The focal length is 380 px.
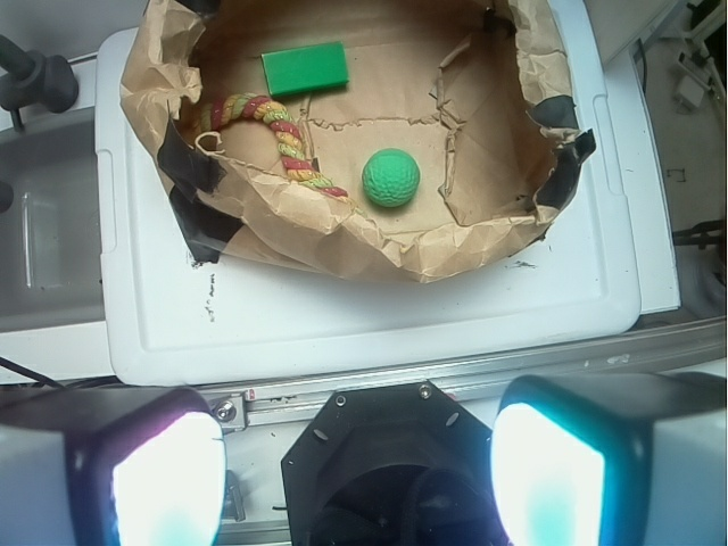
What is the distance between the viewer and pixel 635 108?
0.959 ft

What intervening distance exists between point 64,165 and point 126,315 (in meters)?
0.141

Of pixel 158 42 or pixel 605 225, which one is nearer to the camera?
pixel 158 42

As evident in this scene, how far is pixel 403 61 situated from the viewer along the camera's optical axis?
0.970 ft

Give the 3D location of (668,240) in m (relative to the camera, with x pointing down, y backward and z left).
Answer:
(-0.031, -0.285, -0.263)

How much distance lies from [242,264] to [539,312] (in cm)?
23.0

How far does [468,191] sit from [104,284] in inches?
11.61

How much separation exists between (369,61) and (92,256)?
273 millimetres

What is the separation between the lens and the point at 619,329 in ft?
0.916

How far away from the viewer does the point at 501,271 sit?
284 millimetres

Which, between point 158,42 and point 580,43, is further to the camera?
point 580,43

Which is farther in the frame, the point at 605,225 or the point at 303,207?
the point at 605,225

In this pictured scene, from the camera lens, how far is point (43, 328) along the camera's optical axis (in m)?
0.290

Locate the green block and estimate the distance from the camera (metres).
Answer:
[304,68], 0.279 metres

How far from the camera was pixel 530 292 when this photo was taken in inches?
11.13

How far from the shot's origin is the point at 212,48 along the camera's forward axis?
293mm

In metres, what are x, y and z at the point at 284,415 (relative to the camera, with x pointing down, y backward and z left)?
(0.103, -0.280, 0.046)

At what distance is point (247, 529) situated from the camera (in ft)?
0.898
